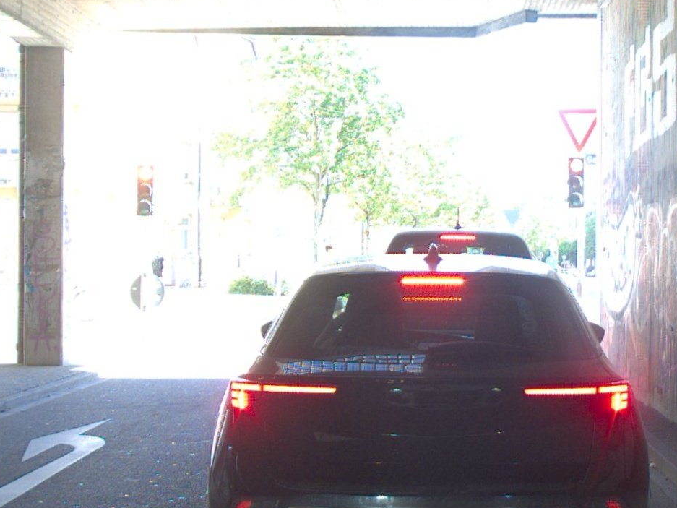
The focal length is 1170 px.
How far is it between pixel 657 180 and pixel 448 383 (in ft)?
25.6

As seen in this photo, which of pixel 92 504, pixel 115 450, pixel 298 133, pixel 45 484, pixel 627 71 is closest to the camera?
pixel 92 504

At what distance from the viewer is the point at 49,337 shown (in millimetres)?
15882

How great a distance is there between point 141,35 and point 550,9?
6110 mm

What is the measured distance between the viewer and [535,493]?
13.9 ft

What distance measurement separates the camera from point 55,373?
1491 centimetres

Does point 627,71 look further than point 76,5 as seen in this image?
No

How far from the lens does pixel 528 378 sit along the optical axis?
424 cm

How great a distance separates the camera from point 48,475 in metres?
8.43

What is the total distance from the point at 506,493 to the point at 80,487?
15.2 feet

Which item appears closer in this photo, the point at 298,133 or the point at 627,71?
the point at 627,71

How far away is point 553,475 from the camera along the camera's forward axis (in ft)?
14.1

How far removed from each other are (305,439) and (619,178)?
10.4 metres

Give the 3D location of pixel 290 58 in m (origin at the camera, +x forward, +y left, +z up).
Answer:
(54.88, 2.18, 8.61)

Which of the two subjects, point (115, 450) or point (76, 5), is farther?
point (76, 5)

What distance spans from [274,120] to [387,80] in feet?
20.4

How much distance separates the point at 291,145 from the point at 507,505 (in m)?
56.4

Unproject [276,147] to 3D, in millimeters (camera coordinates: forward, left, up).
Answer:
(54557, 2816, 4667)

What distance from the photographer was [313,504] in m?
4.54

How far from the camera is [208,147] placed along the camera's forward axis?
2465 inches

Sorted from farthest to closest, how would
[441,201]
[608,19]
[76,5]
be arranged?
1. [441,201]
2. [76,5]
3. [608,19]

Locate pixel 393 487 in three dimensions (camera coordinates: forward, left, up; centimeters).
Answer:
(423, -20, -81)

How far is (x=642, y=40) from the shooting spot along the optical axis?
12.4 meters
